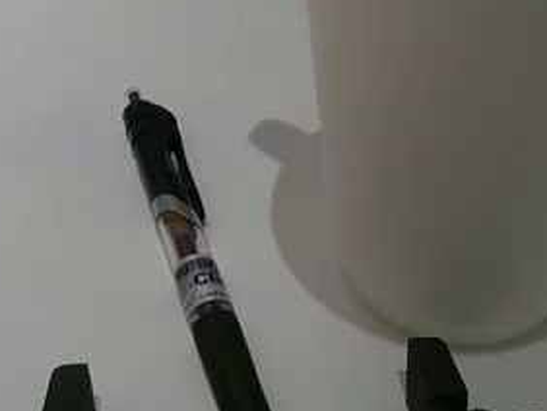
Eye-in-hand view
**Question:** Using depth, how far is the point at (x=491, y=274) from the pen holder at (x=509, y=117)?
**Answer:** 5.2 centimeters.

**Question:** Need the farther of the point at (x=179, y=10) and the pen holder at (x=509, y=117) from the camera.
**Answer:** The point at (x=179, y=10).

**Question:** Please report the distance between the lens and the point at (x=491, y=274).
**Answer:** 16.8 centimeters.

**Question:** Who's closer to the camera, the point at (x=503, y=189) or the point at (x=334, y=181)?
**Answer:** The point at (x=503, y=189).

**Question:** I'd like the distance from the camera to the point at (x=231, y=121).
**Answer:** 25.4 centimeters.

